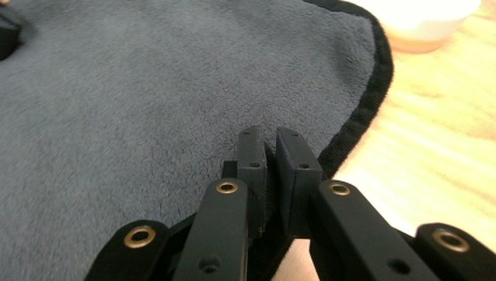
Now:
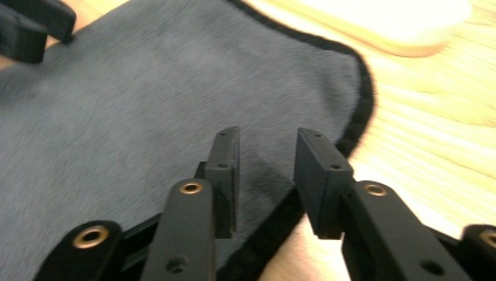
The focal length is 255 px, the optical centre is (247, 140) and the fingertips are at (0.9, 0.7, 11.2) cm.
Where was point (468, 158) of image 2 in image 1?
[465, 176]
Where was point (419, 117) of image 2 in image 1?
[415, 125]
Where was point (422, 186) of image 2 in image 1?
[415, 208]
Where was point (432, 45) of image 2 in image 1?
[434, 40]
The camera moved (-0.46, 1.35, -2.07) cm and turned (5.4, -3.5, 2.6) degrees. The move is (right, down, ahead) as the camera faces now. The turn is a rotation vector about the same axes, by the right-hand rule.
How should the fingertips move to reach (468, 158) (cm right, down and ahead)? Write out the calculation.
In image 1: (465, 176)
Lens distortion: small
Corrected for the turn = (465, 176) rotated by (-5.4, 3.5, -2.6) degrees = (500, 193)
Shift in y = 193 − 158 = 35 px
Pixels from centre = 193 − 140 = 53 px
Depth = (focal length × move down − pixels from centre × move ahead) / shift = (255 × 1.35 − 53 × (-2.07)) / 35 = (344.25 − (-109.71)) / 35 = 453.96 / 35 = 13.0 cm
Right of the camera = (x − centre x) × depth / focal length = (468 − 247) × 13.0 / 255 = 11.3 cm
Down from the camera = (y − centre y) × depth / focal length = (158 − 140) × 13.0 / 255 = 0.9 cm
Offset = (right, down, depth) − fingertips = (11.3, 0.9, 13.0) − (0.9, 0.7, 11.2) = (10.4, 0.2, 1.8) cm
Between the fingers? no
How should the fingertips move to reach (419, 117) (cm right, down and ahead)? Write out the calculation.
In image 1: (415, 125)
Lens distortion: small
Corrected for the turn = (415, 125) rotated by (-5.4, 3.5, -2.6) degrees = (437, 141)
Shift in y = 141 − 117 = 24 px
Pixels from centre = 141 − 140 = 1 px
Depth = (focal length × move down − pixels from centre × move ahead) / shift = (255 × 1.35 − 1 × (-2.07)) / 24 = (344.25 − (-2.07)) / 24 = 346.32 / 24 = 14.4 cm
Right of the camera = (x − centre x) × depth / focal length = (419 − 247) × 14.4 / 255 = 9.7 cm
Down from the camera = (y − centre y) × depth / focal length = (117 − 140) × 14.4 / 255 = -1.3 cm
Offset = (right, down, depth) − fingertips = (9.7, -1.3, 14.4) − (0.9, 0.7, 11.2) = (8.8, -2.0, 3.2) cm
Between the fingers? no
